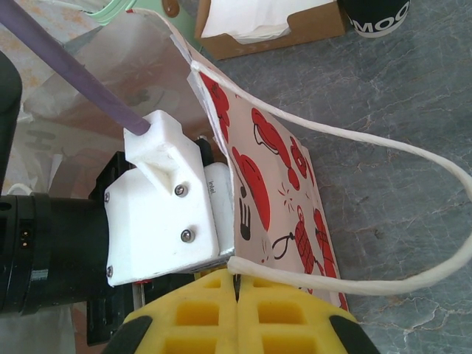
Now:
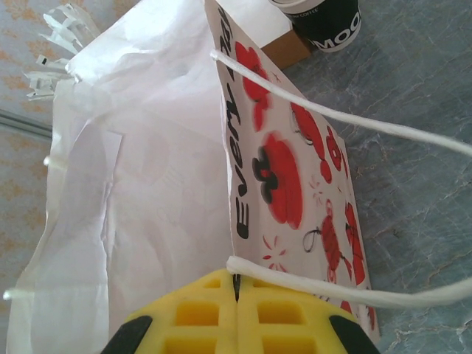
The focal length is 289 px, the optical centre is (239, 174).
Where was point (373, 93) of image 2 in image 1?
[396, 92]
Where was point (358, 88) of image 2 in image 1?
[383, 83]
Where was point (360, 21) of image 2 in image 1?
[407, 12]
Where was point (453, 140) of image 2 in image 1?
[458, 160]
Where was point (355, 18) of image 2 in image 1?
[404, 7]
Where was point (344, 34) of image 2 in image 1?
[387, 22]
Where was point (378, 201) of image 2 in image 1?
[369, 200]
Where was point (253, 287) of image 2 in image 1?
on the gripper
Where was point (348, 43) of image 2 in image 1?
[387, 33]
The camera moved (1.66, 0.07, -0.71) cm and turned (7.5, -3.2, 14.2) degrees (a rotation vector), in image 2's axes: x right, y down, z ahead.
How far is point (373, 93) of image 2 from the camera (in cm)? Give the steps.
In image 1: (396, 92)
Lens distortion: small
With the camera's turn undone = (396, 92) rotated by (-7.5, 3.2, -14.2) degrees = (391, 92)
Shift in x = 391 - 373 = 18 px
Pixels from centre = 391 - 239 = 152 px
Depth = (focal length * move right - pixels from centre * move ahead) / shift = (289 * 1.66 - 152 * (-0.71)) / 18 = (479.74 - (-107.92)) / 18 = 587.66 / 18 = 32.6 cm
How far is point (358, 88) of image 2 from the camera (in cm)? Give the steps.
In image 1: (383, 83)
Lens distortion: small
With the camera's turn undone = (383, 83) rotated by (-7.5, 3.2, -14.2) degrees = (375, 87)
Shift in x = 375 - 358 = 17 px
Pixels from centre = 375 - 239 = 136 px
Depth = (focal length * move right - pixels from centre * move ahead) / shift = (289 * 1.66 - 136 * (-0.71)) / 17 = (479.74 - (-96.56)) / 17 = 576.3 / 17 = 33.9 cm
